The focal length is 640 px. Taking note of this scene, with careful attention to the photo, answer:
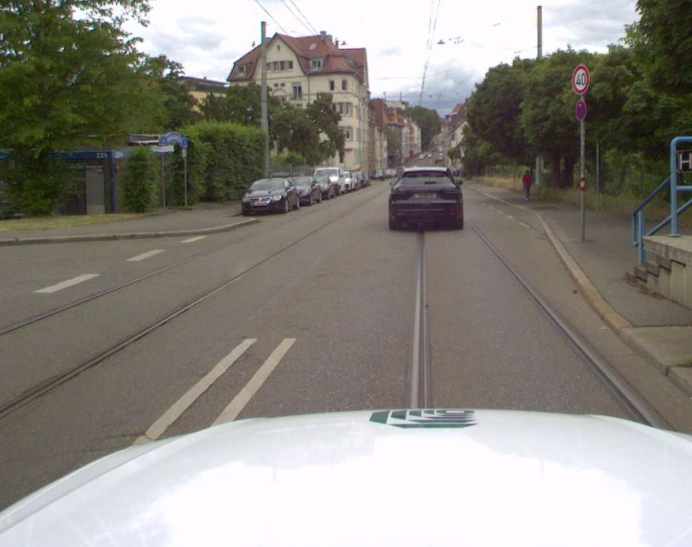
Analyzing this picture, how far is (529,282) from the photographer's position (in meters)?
8.88

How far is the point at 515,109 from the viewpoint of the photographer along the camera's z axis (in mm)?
28805

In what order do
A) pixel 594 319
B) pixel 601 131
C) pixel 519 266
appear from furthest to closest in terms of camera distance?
pixel 601 131 > pixel 519 266 > pixel 594 319

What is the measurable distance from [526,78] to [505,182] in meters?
22.1

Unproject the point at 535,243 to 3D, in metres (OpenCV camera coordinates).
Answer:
(4.14, -0.65, 13.50)

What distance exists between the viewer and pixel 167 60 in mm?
77893

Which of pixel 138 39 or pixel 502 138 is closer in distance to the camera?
pixel 138 39

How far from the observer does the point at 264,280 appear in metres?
9.74

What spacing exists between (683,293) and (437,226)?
11363 millimetres

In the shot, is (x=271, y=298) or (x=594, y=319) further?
(x=271, y=298)

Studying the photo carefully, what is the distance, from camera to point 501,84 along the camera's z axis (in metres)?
28.5

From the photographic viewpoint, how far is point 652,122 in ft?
51.8

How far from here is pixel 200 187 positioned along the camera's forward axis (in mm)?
27662

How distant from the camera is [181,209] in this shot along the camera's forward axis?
26.5 metres

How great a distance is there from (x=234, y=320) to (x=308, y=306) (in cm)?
93

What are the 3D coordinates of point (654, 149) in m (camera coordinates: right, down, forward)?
(8.31, -3.23, 16.09)

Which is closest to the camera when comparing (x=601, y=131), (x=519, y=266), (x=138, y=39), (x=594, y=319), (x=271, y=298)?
(x=594, y=319)

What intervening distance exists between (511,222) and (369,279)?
10656 mm

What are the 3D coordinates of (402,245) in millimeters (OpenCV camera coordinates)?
(1283, -632, 13773)

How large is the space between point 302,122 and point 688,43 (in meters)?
50.8

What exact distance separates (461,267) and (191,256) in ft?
17.8

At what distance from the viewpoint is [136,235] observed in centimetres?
1595
